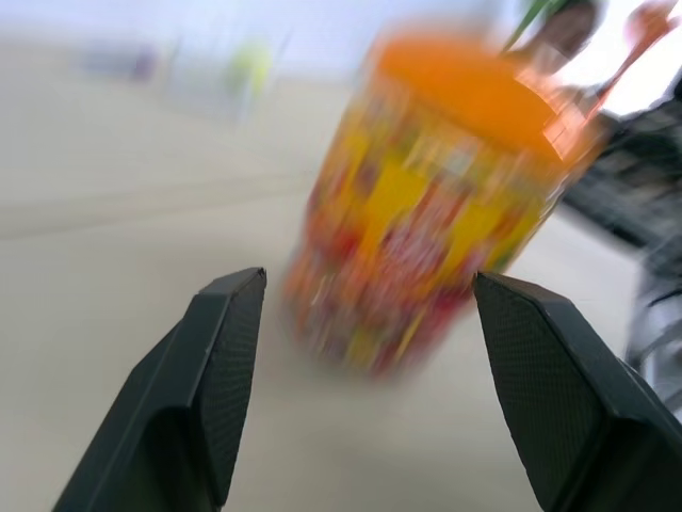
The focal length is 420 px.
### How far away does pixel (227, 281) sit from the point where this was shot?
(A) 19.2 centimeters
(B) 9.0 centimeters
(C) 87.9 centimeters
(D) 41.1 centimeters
B

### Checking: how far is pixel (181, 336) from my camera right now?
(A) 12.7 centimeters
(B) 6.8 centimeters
B

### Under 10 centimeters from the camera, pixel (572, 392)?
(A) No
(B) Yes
B

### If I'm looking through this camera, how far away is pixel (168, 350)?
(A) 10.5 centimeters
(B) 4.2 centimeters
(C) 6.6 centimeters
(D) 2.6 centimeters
C

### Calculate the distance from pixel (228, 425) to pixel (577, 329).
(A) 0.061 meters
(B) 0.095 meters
A

